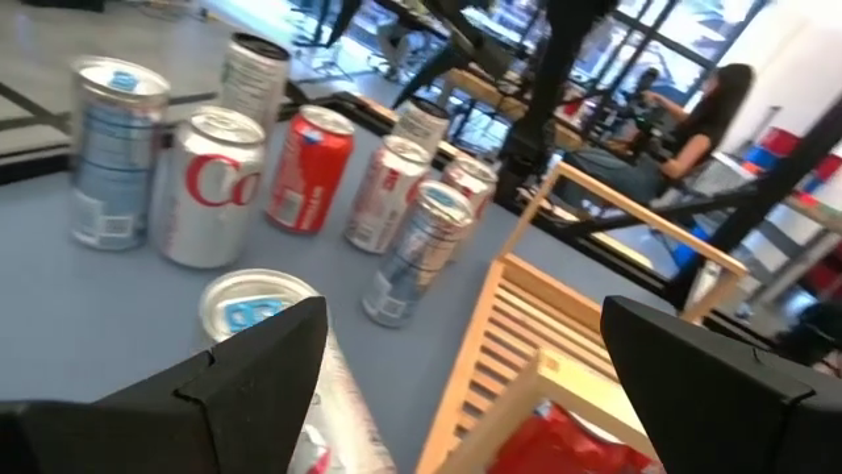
Looking through the back of a transparency of this image, is the silver cola can seen at column 399, row 166 on the left or right of the blue-topped can seen at column 253, row 294? -> left
Imagine showing someone this image flipped left-to-right; which object would they see farther right, the blue-topped can seen at column 253, row 294 or the slim blue-and-silver can seen at column 440, row 217? -> the blue-topped can
If the two were slid sideways, each keeping its distance from the camera, until they overlapped in the picture, which of the silver cola can seen at column 399, row 166 or the blue-topped can seen at column 253, row 294 would be partly hidden? -> the silver cola can
